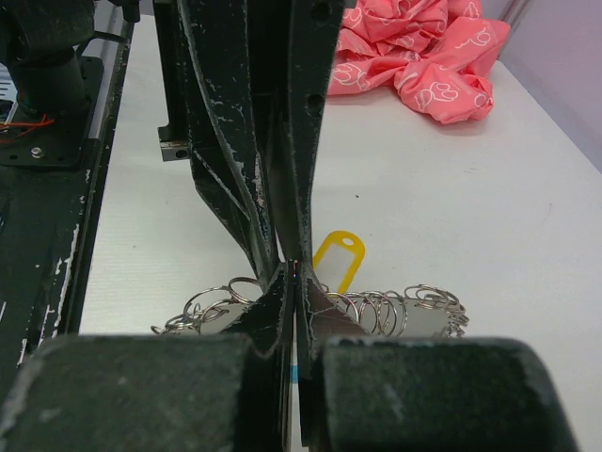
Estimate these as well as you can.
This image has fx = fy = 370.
The spot at pixel (310, 21) to the spot at pixel (449, 163), how far (cm)? A rough figure will do.

Roughly 42cm

The spot at pixel (249, 224) to the spot at pixel (176, 52), how far (cm)? A rough figure will do.

Roughly 8cm

The spot at pixel (494, 45) to the spot at pixel (241, 97), how far (cm)? A rough figure will do.

Roughly 64cm

What's the depth to the spot at pixel (310, 21) (cm)? A rough figure will do.

Roughly 13cm

